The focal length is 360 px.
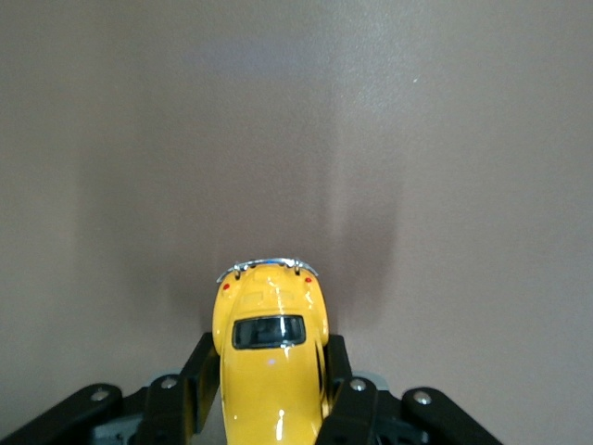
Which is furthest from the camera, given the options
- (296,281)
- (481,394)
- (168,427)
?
(481,394)

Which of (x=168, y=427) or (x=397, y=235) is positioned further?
(x=397, y=235)

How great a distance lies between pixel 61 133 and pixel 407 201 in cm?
15.3

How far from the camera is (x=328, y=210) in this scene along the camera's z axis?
6.19 inches

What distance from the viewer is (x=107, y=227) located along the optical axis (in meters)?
0.156

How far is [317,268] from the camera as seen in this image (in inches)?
6.24

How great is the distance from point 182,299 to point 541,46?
7.57 inches

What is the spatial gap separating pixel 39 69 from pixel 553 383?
26.7cm

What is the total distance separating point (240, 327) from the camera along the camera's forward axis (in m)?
0.130

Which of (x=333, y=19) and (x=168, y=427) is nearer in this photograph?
(x=168, y=427)

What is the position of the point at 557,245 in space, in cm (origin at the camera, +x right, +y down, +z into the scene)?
(11.6, 1.0, 16.0)

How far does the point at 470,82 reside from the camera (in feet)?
0.510

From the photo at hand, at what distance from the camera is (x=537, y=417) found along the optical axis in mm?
164

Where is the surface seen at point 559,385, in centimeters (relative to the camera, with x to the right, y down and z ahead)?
(12.0, 7.4, 16.3)

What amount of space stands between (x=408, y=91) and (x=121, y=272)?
0.485 ft

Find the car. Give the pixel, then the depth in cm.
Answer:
[271,362], 12.6 cm

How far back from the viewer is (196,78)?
15.3 cm

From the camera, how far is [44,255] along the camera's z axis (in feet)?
0.511
